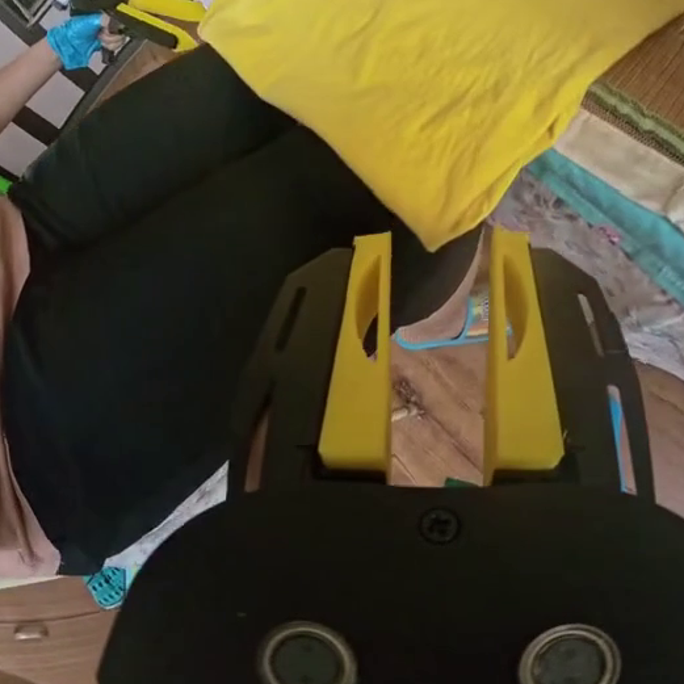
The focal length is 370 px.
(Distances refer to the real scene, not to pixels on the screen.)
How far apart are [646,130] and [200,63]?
522 mm

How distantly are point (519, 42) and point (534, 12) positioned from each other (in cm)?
4.2

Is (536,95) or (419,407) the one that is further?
(419,407)

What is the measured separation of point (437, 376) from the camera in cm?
92.5

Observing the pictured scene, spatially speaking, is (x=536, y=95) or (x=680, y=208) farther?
(x=536, y=95)

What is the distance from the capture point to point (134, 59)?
253.4 cm

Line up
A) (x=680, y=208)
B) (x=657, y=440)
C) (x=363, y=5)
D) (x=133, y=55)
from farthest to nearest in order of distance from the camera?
(x=133, y=55)
(x=657, y=440)
(x=363, y=5)
(x=680, y=208)

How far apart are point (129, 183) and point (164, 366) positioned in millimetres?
248

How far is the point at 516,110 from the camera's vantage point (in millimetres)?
205

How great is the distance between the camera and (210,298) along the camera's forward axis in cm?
29.0

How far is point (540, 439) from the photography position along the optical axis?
0.06 metres

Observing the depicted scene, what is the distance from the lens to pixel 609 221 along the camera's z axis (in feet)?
0.72

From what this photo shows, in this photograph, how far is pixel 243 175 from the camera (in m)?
0.31

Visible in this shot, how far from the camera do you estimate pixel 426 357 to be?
0.95 metres

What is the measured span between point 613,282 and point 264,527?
1.309 ft

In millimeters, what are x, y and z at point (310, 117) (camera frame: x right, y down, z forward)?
(-37, -193, 289)

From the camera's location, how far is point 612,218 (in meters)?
0.21

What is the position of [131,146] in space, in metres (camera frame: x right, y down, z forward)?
(-0.272, -0.212, 0.381)

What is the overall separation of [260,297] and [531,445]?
0.835 ft

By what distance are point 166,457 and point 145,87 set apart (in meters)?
0.43

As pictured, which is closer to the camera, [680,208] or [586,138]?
[680,208]

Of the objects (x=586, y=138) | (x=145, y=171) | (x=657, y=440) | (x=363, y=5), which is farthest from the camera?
(x=657, y=440)

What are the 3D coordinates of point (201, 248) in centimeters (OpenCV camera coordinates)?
(-11.7, -6.9, 29.2)
